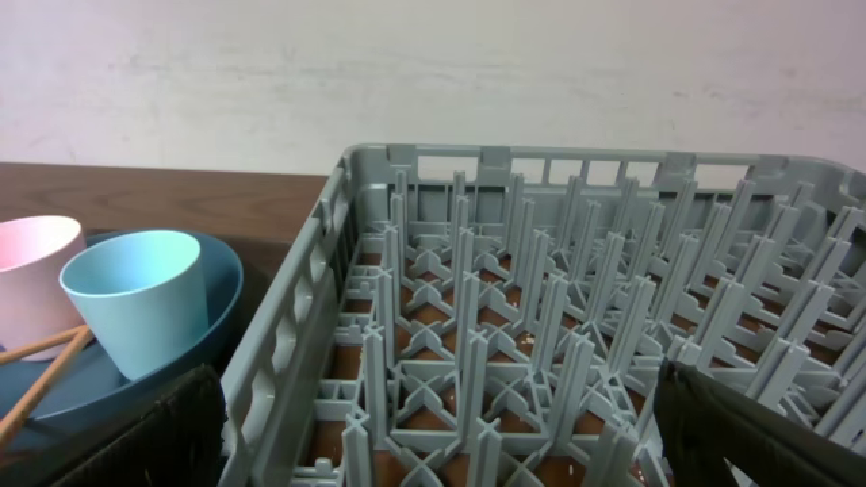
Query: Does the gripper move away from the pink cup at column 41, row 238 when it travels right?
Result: Yes
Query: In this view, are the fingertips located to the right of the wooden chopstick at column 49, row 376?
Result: Yes
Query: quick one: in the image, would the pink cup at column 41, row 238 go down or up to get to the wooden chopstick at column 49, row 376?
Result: Down
